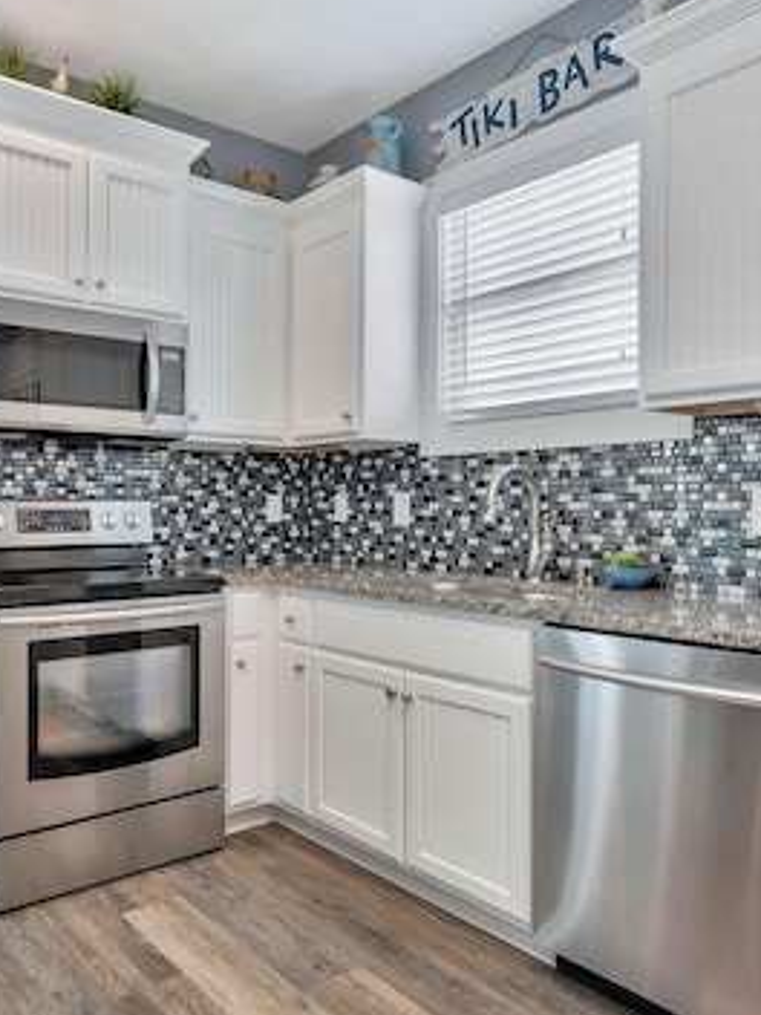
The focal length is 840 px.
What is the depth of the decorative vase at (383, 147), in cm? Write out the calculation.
Opposite edges: (385, 114), (385, 171)
Actual span ≈ 21.7 cm
Span in the image = 171 − 114 = 57 px
Depth = focal length × actual span / span in the image = 840 × 21.7 / 57 = 319.8 cm
